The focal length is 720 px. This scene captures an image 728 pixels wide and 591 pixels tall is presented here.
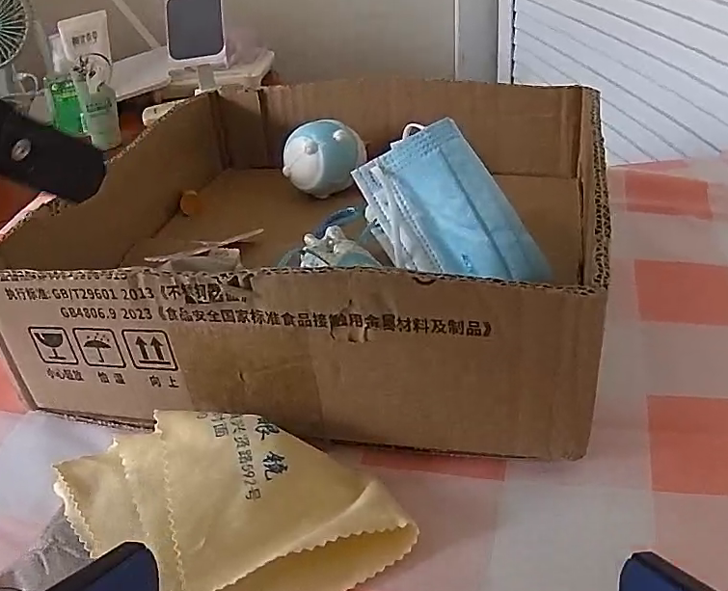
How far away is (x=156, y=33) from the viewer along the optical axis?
0.93 m

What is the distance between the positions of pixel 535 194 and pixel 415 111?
0.09 metres

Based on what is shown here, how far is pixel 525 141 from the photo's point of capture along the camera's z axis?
0.43m

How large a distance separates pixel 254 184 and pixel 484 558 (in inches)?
11.93

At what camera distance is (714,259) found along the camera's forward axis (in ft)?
1.20

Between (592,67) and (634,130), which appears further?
(592,67)

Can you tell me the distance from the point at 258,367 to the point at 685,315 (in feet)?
0.67

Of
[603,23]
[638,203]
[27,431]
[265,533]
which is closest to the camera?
[265,533]

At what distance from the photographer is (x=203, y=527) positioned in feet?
0.73

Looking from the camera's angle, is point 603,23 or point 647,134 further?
point 603,23

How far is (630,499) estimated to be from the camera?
0.24 m

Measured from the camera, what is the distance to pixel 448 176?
29.1 centimetres

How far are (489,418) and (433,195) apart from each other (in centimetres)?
10.1

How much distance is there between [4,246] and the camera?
0.29 metres

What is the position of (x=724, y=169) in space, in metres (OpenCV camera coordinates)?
(0.259, -0.098, 0.471)

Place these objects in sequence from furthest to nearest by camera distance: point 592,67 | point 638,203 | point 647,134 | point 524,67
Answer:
point 524,67, point 592,67, point 647,134, point 638,203

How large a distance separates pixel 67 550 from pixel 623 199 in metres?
0.37

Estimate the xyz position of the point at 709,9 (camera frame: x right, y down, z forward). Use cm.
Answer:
(27.6, -24.4, 51.0)

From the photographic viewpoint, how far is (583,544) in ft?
0.73

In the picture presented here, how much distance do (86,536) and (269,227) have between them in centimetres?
22.2

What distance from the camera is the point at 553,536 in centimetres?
22.8

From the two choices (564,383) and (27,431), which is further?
(27,431)

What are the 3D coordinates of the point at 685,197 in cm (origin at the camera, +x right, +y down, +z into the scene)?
(20.3, -6.7, 42.4)
